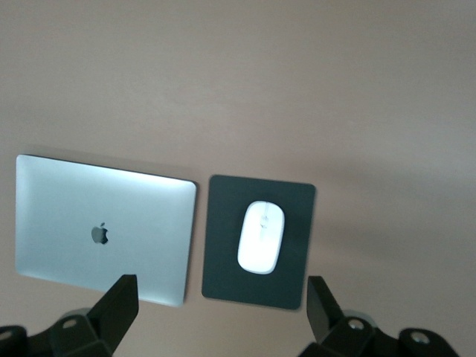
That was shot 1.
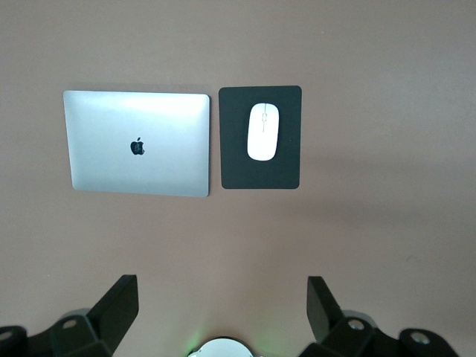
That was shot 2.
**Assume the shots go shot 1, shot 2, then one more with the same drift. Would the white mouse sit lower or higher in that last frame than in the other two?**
higher

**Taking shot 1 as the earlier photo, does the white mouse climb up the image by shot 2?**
yes

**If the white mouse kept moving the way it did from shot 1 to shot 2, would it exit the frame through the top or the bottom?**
the top

